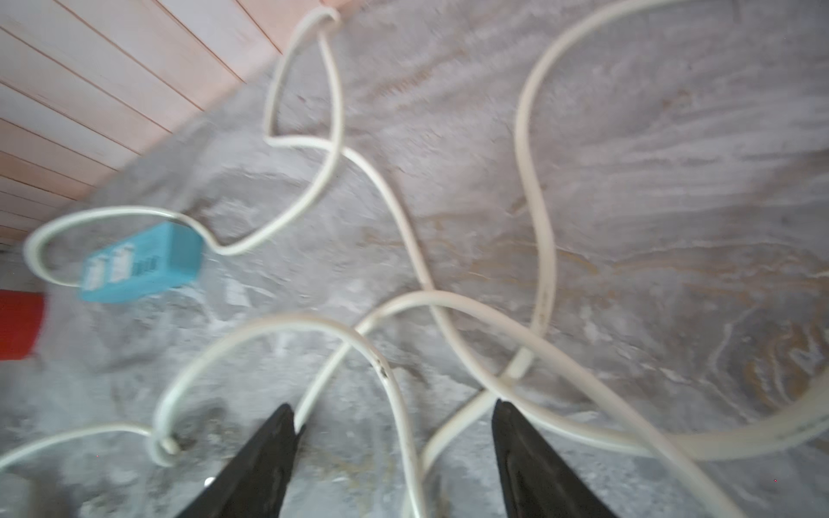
Prompt: How much do the fingers need to go left or right to get in line with the blue power strip?
Response: It comes to 23.2 cm left.

Prompt: Would the blue power strip remain out ahead of the end effector after it moves 30 cm forward?
Response: no

